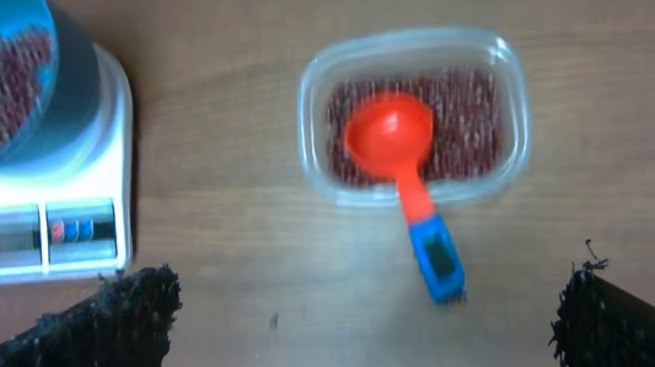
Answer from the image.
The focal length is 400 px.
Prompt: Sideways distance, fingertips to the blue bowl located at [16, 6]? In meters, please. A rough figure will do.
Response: The horizontal offset in the image from the tool tip to the blue bowl located at [16, 6] is 0.31 m to the left.

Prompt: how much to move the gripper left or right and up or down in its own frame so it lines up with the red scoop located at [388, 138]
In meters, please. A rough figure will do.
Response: Aligning the claw with the red scoop located at [388, 138] in the end effector's frame takes 0.01 m to the right and 0.05 m down.

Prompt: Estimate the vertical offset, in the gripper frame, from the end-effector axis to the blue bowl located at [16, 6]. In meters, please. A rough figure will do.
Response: The up/down offset of the blue bowl located at [16, 6] from the tool axis, in the gripper frame, is 0.04 m up.

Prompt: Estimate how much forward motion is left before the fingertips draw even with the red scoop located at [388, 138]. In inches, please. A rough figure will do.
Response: The approach depth from the fingertips to the red scoop located at [388, 138] is about 8 in.

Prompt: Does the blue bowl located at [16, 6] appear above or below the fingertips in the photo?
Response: The blue bowl located at [16, 6] appears above the fingertips in the photo.

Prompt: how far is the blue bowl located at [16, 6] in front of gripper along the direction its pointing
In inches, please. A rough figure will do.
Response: The remaining forward travel before the fingers are even with the blue bowl located at [16, 6] is 11 in.

